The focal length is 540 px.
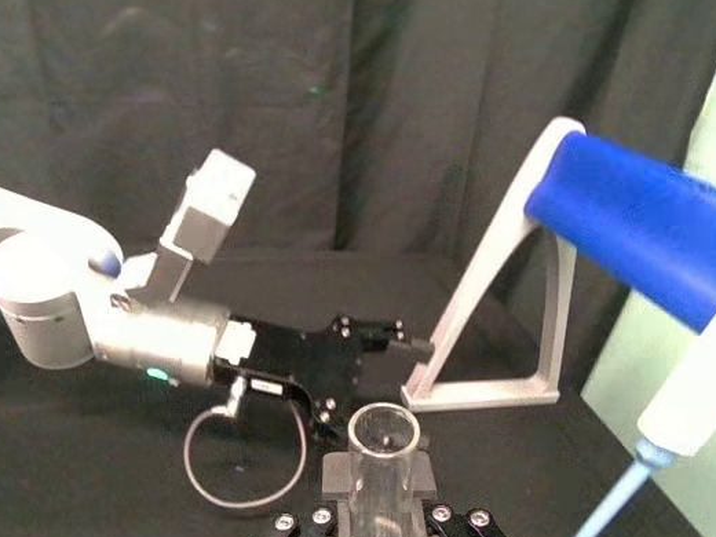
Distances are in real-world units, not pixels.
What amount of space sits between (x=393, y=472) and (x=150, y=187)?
69.1 centimetres

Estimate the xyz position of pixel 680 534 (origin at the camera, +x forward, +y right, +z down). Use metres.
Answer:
(0.426, 0.255, 0.210)

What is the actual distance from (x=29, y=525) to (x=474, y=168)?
2.236 feet

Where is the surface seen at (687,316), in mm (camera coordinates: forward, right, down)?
(297, 178, 26)

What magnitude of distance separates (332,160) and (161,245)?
50.0 centimetres

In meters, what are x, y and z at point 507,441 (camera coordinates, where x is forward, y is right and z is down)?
(0.497, 0.137, 0.159)

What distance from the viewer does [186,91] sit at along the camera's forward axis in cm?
68.2

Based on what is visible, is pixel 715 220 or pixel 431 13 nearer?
pixel 715 220

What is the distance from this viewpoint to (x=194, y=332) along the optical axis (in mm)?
346

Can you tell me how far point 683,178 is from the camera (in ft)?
1.064

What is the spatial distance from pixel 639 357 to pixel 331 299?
534 mm

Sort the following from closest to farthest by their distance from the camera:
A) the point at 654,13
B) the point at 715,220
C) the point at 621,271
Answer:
the point at 715,220
the point at 621,271
the point at 654,13

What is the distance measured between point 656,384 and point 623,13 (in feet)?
1.780

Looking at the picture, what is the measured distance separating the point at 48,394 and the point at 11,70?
0.422 metres

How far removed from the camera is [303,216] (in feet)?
2.593

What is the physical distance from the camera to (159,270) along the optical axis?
0.297 m

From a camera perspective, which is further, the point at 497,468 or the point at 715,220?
the point at 497,468

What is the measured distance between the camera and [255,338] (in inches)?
14.39

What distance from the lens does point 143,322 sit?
0.340 m

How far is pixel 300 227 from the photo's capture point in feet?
2.619

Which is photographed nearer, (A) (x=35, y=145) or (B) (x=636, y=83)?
(A) (x=35, y=145)

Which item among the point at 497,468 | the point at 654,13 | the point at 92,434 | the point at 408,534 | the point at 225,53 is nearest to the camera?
the point at 408,534

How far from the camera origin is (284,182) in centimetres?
75.9
